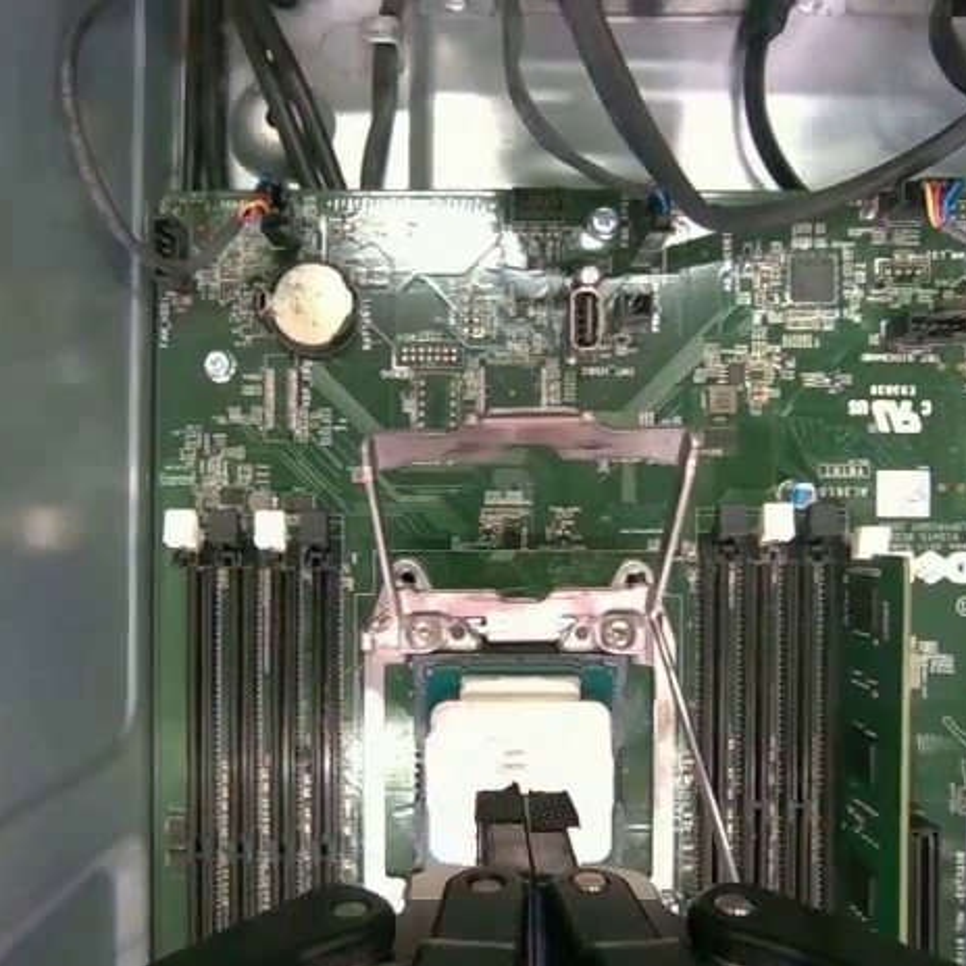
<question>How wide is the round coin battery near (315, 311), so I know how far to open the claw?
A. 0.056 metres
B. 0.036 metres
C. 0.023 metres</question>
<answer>C. 0.023 metres</answer>
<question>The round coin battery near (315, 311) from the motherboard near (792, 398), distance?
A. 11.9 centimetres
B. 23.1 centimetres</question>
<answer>A. 11.9 centimetres</answer>
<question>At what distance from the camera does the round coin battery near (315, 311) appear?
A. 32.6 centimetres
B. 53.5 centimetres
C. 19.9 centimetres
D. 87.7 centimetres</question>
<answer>C. 19.9 centimetres</answer>
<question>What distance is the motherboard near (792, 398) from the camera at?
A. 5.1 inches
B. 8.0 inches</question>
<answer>B. 8.0 inches</answer>
